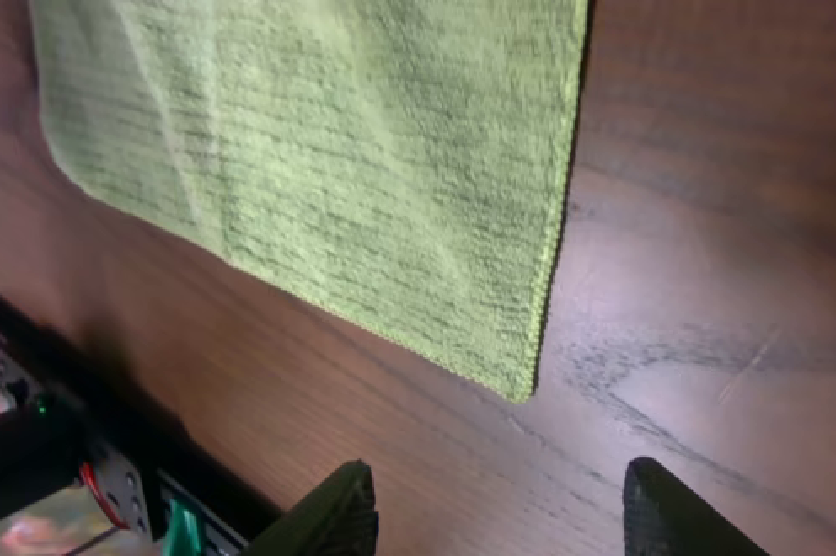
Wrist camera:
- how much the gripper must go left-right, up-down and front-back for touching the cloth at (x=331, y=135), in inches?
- left: 2.2 in / up: 1.8 in / forward: 4.8 in
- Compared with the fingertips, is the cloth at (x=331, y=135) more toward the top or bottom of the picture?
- top
